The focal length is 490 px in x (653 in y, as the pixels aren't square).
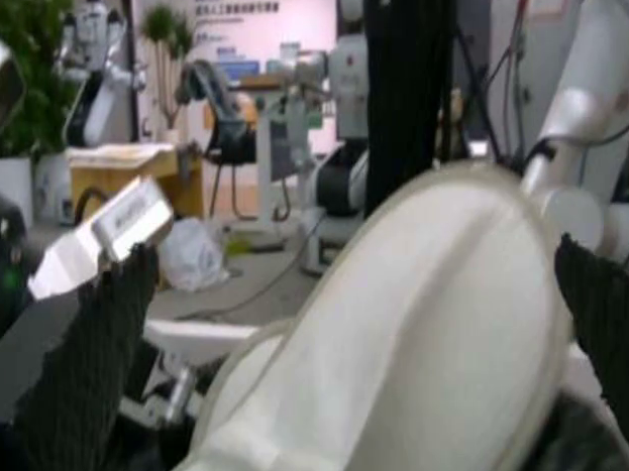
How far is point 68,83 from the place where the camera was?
3.417 m

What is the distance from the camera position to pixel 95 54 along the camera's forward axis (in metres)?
3.341

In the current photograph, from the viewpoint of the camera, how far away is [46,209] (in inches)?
131.34

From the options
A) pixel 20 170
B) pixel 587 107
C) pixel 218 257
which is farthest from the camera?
pixel 20 170

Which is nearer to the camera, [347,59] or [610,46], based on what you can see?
[610,46]

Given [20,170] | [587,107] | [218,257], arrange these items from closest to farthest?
1. [587,107]
2. [218,257]
3. [20,170]

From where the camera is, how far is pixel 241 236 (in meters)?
2.632

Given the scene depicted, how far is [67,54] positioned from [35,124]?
1.361 ft

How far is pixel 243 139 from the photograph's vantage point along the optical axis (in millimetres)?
3084

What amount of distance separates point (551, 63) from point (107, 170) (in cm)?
162.8

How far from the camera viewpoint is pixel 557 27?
0.925m

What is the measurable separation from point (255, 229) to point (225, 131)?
0.593 metres

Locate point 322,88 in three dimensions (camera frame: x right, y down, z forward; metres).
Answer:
(0.042, -0.559, 2.525)

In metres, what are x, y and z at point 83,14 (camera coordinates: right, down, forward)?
(-1.535, -1.100, 3.323)

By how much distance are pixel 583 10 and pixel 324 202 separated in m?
1.500

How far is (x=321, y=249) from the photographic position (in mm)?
2274

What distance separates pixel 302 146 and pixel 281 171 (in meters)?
0.304

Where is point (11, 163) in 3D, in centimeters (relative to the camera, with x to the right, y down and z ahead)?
(-192.1, -34.0, 314.5)

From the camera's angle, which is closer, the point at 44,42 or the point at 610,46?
the point at 610,46

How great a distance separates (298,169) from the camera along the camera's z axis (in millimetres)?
2538

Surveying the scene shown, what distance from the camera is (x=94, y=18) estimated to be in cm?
332.3

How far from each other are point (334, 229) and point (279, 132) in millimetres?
765
